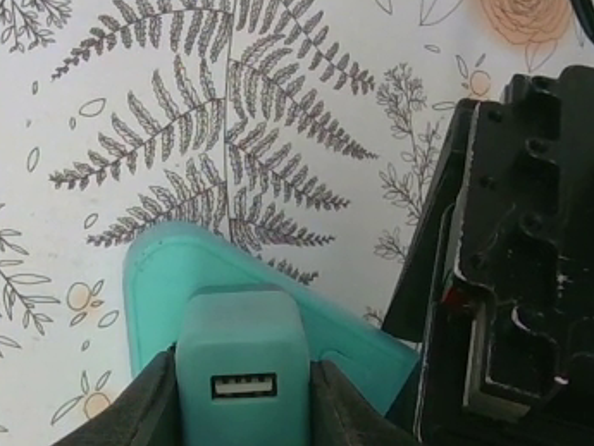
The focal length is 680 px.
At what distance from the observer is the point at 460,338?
0.122 metres

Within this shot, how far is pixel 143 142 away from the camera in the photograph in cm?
19.9

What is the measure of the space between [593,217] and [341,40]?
121mm

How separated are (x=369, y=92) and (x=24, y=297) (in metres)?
0.125

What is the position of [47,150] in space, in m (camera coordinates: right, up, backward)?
(-0.070, 0.020, -0.189)

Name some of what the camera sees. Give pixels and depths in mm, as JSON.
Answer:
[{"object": "teal USB plug", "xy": [240, 426], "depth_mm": 126}]

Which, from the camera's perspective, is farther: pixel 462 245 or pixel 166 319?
pixel 166 319

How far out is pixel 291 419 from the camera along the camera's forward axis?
102 millimetres

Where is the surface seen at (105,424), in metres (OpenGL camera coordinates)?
(-0.029, -0.031, -0.100)

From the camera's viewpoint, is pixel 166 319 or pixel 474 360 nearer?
pixel 474 360

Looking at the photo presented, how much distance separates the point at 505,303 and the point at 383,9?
0.142m

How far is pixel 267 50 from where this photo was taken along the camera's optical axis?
0.697 ft

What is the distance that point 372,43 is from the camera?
22.6 centimetres

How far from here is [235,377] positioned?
0.127 metres

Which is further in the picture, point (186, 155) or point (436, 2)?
point (436, 2)

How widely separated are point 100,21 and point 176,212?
0.190 ft

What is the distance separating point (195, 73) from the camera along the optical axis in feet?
0.670

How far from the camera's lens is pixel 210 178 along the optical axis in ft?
0.680
